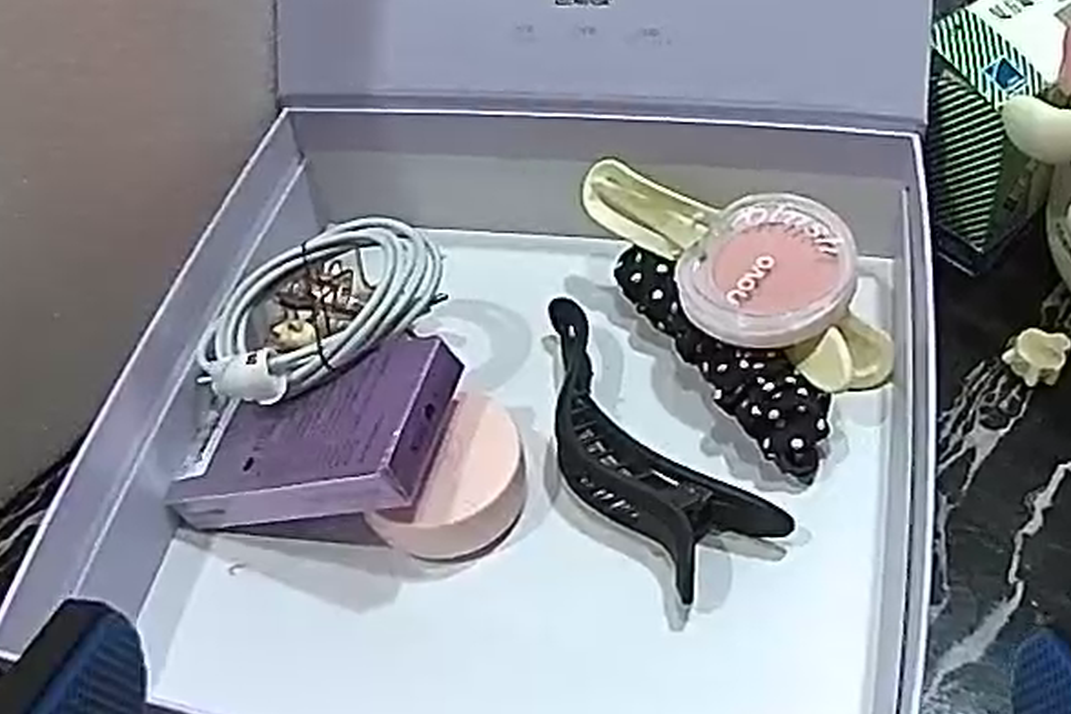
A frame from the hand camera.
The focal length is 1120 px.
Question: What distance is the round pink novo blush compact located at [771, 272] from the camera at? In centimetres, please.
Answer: 33.0 centimetres

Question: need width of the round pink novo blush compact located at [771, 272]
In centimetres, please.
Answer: 5.4 centimetres

